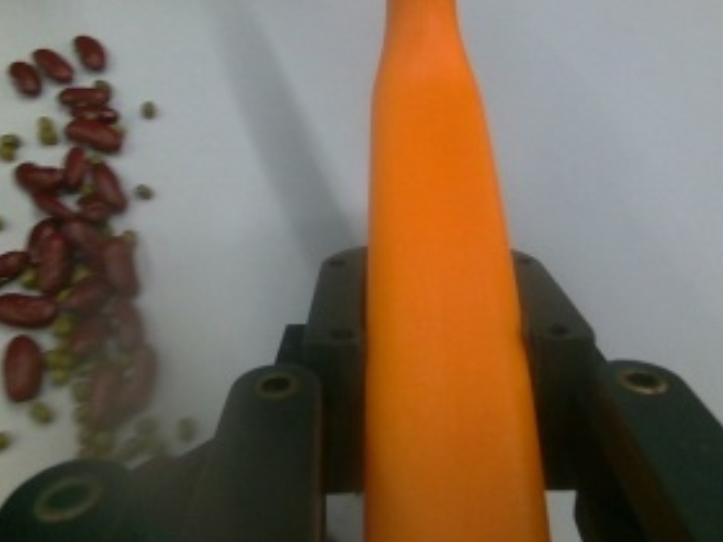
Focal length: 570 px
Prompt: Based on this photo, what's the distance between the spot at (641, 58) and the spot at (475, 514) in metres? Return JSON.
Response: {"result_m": 0.240}

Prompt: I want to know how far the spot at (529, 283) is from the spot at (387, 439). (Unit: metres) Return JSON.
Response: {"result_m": 0.037}

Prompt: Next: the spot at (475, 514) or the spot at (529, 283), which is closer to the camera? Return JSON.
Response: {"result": "spot at (475, 514)"}

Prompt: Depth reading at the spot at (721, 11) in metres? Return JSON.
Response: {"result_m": 0.272}

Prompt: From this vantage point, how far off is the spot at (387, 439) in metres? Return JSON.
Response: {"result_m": 0.072}

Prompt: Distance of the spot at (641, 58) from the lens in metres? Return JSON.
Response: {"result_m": 0.240}

